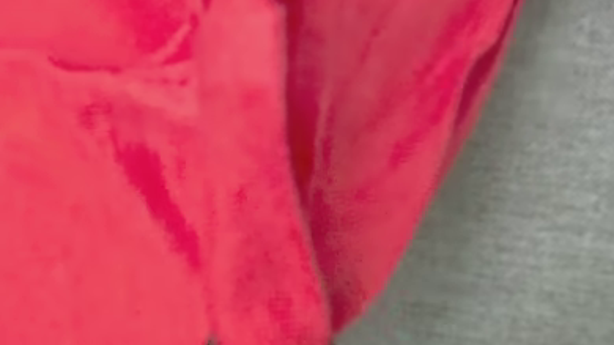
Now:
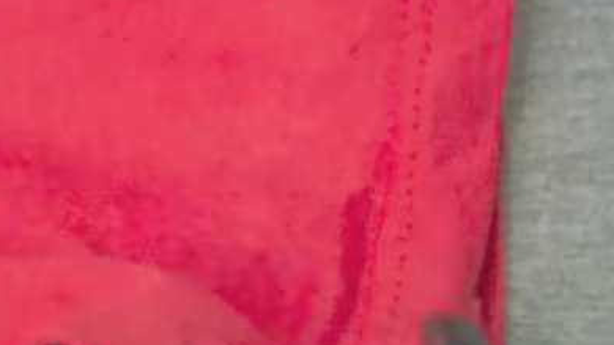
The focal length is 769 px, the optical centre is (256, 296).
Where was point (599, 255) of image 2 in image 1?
out of view
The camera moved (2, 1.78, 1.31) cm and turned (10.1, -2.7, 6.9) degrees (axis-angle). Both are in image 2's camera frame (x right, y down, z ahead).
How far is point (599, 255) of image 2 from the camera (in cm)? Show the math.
Match in image 1: out of view, so can't triangulate
Depth by eye ≈ 11.8 cm
